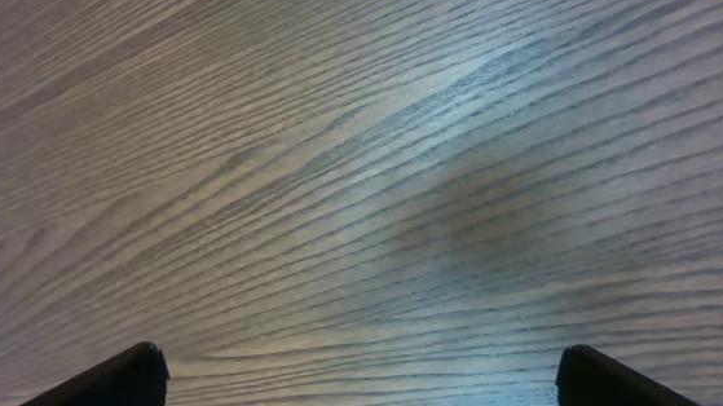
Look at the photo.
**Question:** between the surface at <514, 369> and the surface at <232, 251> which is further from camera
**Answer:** the surface at <232, 251>

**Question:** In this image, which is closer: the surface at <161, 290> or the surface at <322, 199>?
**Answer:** the surface at <322, 199>

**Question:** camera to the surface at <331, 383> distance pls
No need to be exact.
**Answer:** 26 centimeters

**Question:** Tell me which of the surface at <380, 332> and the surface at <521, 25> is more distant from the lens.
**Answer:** the surface at <380, 332>

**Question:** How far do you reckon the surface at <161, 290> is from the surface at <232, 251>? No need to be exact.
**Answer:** 7 centimeters

